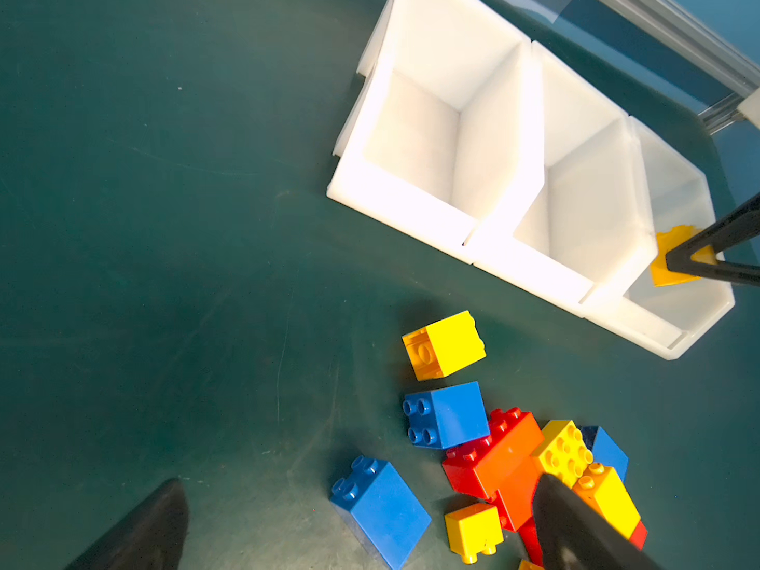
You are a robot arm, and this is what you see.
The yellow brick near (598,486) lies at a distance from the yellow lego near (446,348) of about 15 centimetres.
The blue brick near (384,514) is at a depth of 18 centimetres.
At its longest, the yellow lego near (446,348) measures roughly 5 centimetres.
